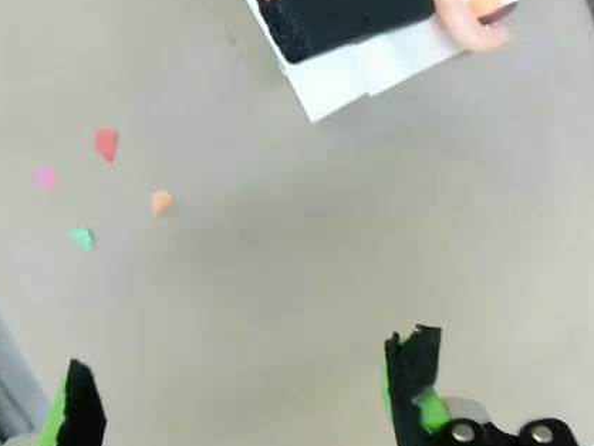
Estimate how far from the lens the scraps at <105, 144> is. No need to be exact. 372 millimetres
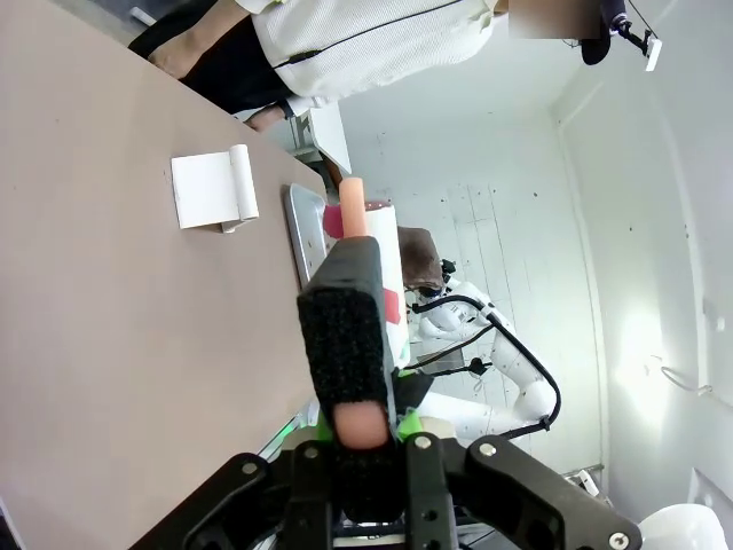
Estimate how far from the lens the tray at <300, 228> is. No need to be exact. 1017 millimetres
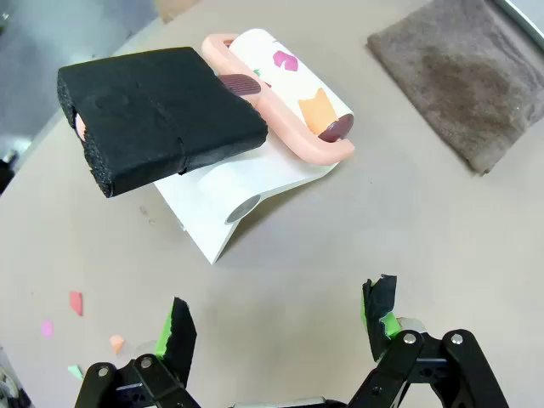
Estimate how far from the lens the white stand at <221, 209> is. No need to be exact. 157 millimetres
